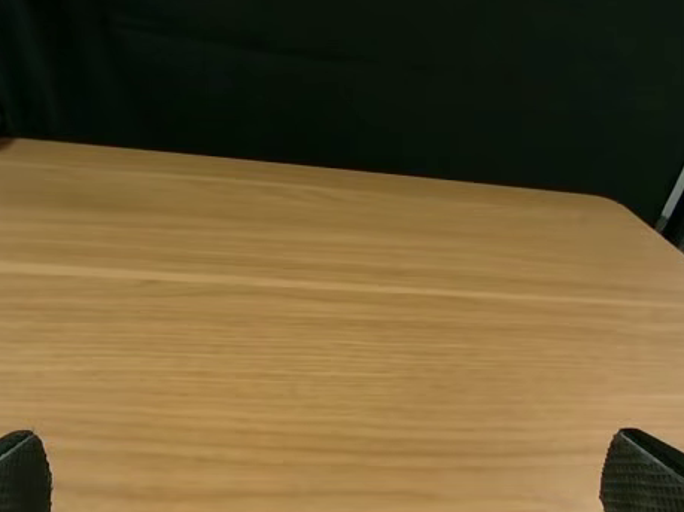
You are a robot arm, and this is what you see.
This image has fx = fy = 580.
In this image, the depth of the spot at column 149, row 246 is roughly 433 millimetres.
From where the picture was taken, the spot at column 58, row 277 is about 380 millimetres away.
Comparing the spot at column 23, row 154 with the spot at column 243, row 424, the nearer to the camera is the spot at column 243, row 424.
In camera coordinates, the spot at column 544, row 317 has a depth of 440 millimetres.
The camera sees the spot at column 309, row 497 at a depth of 270 millimetres.
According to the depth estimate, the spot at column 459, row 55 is 670 millimetres from the camera.
